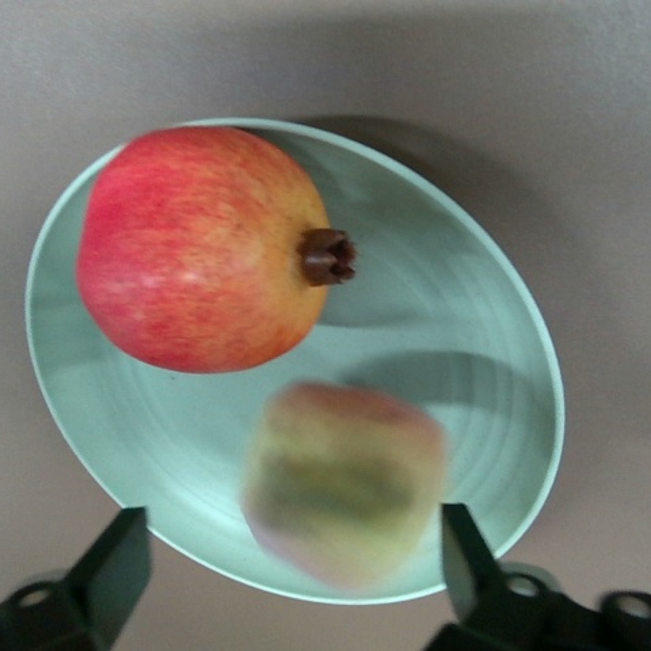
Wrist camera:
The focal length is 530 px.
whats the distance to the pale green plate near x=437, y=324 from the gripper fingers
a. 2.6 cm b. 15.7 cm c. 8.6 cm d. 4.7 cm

c.

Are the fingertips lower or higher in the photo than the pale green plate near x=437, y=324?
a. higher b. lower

b.

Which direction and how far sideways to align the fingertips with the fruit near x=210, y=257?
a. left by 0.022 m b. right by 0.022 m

a.

